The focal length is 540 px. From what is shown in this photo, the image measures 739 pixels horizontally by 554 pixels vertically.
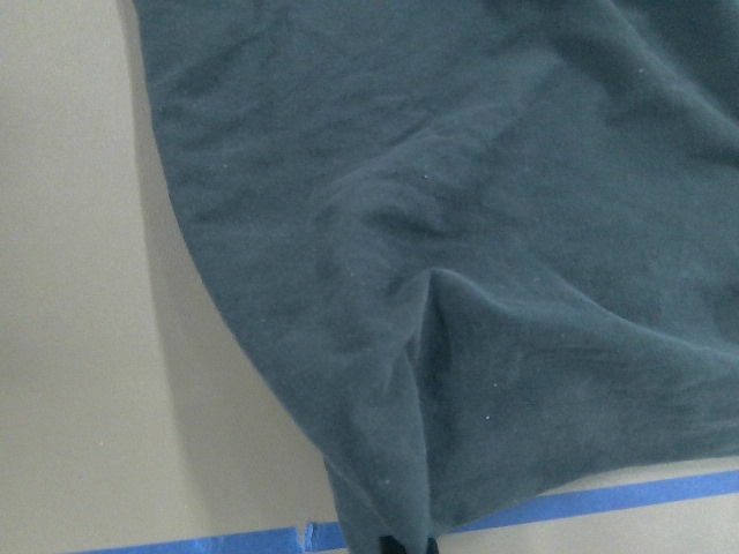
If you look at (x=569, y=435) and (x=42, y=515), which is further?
(x=569, y=435)

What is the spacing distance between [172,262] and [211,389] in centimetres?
4.8

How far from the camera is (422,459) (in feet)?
0.57

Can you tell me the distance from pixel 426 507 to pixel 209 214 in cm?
12.6

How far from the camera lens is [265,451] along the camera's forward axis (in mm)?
196

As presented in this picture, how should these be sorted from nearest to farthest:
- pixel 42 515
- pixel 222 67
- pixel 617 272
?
pixel 42 515 → pixel 222 67 → pixel 617 272

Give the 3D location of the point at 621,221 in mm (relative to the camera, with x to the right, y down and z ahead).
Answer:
(110, -26, 235)

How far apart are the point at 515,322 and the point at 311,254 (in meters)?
0.08

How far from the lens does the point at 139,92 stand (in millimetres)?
196

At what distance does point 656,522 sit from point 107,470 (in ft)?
0.73

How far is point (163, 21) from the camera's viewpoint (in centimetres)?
20.0

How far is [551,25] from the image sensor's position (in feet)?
0.78

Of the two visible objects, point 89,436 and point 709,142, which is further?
point 709,142

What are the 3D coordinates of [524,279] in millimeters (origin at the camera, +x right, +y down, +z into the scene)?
(63, 0, 218)

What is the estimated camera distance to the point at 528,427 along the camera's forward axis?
20.9 cm

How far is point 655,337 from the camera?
0.722ft

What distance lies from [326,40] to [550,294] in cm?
13.6

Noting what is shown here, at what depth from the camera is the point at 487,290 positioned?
0.692ft

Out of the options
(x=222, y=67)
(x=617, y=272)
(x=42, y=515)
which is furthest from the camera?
(x=617, y=272)

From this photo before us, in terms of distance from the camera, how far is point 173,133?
0.650 ft

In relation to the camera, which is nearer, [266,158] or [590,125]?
[266,158]

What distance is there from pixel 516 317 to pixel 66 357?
162 millimetres

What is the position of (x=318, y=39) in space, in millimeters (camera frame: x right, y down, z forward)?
(-21, -96, 215)
